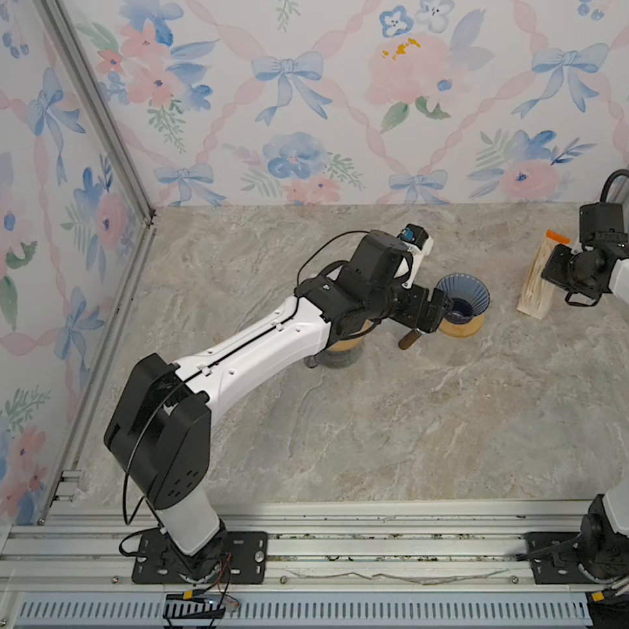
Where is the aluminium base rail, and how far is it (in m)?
(328, 567), 0.748 m
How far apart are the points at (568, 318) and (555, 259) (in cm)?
23.8
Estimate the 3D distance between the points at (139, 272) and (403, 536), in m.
0.790
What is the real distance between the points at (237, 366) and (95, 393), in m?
0.608
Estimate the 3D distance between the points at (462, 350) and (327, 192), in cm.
51.1
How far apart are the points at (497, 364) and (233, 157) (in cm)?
74.1
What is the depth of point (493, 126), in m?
1.086
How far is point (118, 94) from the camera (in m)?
1.015
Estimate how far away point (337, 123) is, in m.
1.076
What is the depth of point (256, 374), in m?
0.513
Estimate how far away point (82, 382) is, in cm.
98.3
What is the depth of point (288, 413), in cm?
90.6
